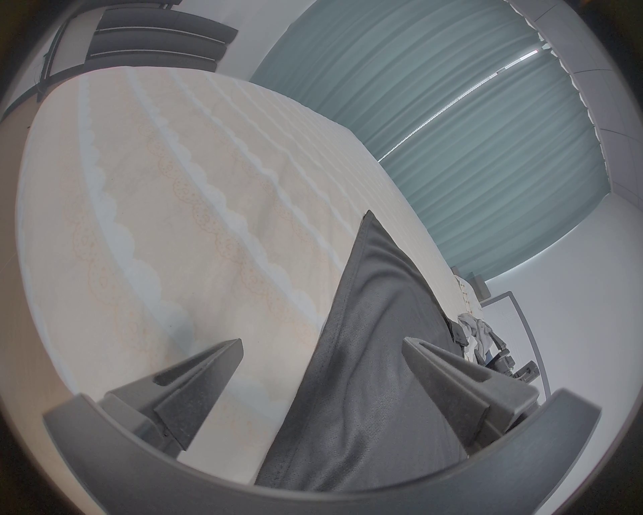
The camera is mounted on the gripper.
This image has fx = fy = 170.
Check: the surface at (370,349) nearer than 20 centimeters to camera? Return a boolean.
True
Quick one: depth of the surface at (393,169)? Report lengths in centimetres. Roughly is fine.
Roughly 136 centimeters
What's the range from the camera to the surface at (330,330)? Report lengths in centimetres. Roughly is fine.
Roughly 14 centimeters
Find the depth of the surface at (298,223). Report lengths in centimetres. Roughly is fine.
Roughly 18 centimeters
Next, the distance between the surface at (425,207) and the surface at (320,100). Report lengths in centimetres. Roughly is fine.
Roughly 139 centimeters
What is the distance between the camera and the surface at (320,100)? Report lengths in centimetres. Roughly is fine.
Roughly 127 centimeters
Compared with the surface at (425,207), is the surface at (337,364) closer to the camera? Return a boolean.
True
